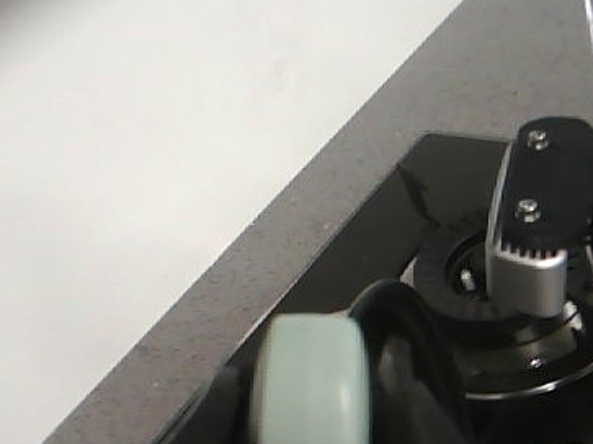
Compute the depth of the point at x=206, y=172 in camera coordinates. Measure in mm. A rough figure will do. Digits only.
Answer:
679
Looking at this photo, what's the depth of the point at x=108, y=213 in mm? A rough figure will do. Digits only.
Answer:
617
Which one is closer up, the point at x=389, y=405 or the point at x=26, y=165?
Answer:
point at x=389, y=405
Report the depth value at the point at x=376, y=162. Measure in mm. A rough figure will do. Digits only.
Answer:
730
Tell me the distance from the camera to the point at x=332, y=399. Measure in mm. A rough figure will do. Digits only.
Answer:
103
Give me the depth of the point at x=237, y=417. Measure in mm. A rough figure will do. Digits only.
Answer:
106
